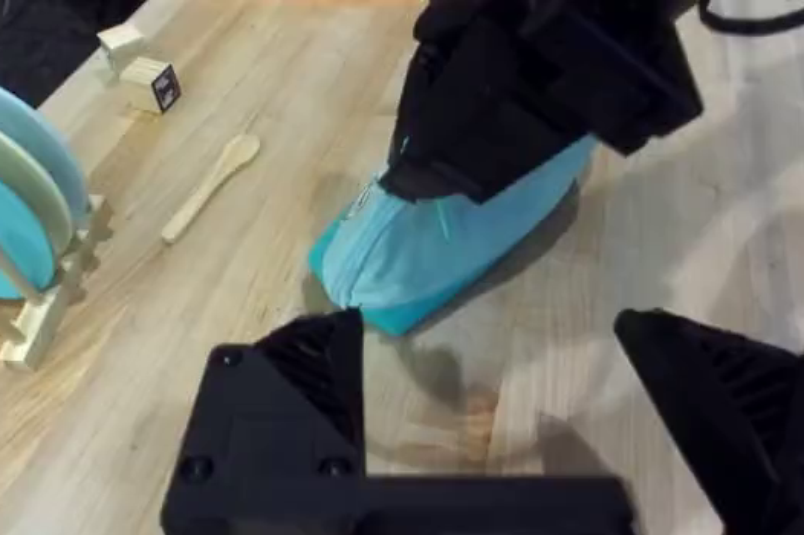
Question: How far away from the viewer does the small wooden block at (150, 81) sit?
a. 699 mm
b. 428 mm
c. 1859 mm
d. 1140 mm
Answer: b.

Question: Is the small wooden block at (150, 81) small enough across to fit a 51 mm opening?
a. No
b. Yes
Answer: b.

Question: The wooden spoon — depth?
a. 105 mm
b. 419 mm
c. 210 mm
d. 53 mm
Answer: b.

